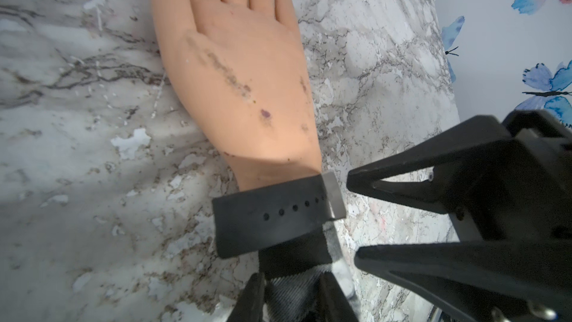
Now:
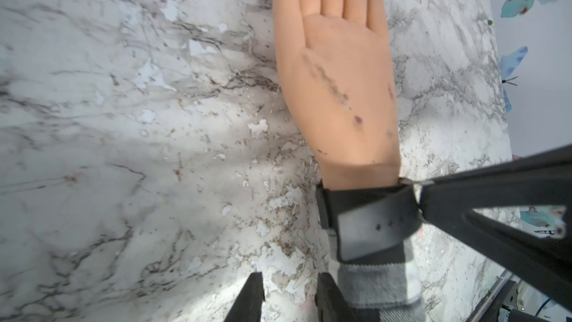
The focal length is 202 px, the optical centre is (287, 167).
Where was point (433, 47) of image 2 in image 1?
[375, 18]
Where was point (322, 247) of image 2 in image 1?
hidden
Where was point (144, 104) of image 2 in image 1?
out of view
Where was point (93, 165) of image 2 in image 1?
out of view
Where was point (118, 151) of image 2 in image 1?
out of view
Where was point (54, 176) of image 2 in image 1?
out of view
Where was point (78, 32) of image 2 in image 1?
out of view
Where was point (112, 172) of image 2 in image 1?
out of view
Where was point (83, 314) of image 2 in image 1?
out of view
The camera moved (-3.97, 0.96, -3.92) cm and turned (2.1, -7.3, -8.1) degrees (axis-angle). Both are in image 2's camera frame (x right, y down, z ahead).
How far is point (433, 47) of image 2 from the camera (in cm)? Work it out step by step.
Same point in image 1: (375, 18)
Lens distortion: small, but non-square pixels can throw off triangulation
Estimated depth ≈ 30.1 cm
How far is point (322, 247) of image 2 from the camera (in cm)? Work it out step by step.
Same point in image 1: hidden, so can't triangulate
Estimated depth ≈ 16.9 cm
